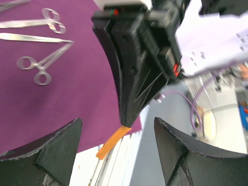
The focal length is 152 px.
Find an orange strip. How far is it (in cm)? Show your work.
Position in the image: (112, 141)
Edges: (97, 157), (126, 127)
Apparent span = √((126 − 97)² + (157 − 127)²) = 42 px
Actual span ≈ 5.1 cm
Distance = focal length × actual span / apparent span = 152 × 5.1 / 42 = 18.5 cm
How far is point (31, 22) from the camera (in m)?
0.281
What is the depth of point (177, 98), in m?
0.782
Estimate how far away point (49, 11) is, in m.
0.315
